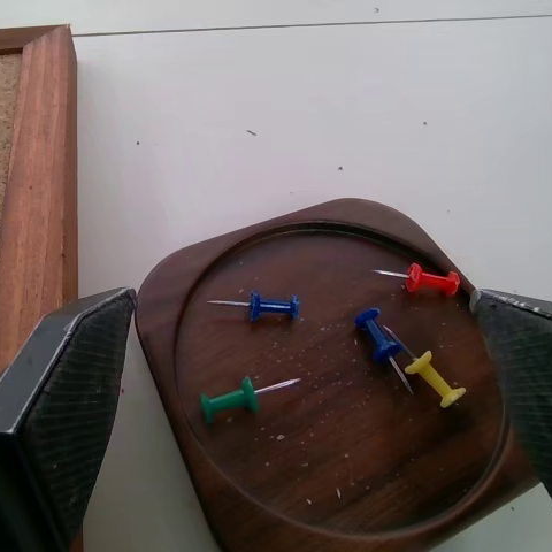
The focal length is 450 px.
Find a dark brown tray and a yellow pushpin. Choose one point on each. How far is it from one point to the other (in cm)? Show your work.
Dark brown tray: at (347, 462), depth ≈ 10.5 cm
Yellow pushpin: at (422, 367), depth ≈ 11.8 cm
Difference in the image plane ≈ 3.0 cm
Depth difference = 11.8 - 10.5 = 1.3 cm
Straight-line distance = √(difference in the image plane² + depth difference²) = √(3.0² + 1.3²) = 3.3 cm
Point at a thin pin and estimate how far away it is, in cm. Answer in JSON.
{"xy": [284, 384], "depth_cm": 11.6}
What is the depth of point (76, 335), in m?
0.07
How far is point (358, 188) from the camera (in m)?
0.17
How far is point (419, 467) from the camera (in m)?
0.10
